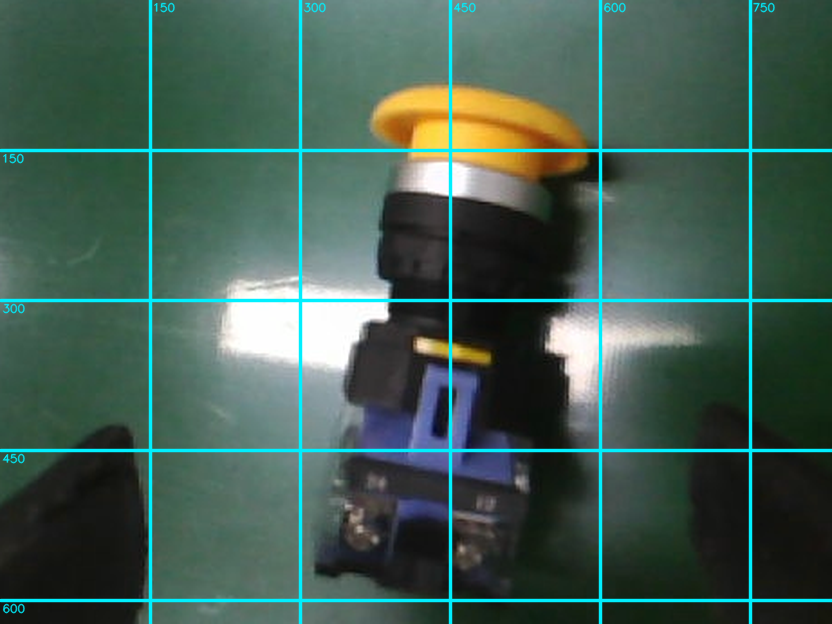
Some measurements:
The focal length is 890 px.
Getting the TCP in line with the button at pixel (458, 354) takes 0.2 inches to the right and 0.2 inches up.
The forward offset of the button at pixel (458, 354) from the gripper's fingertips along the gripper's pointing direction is 1.1 inches.
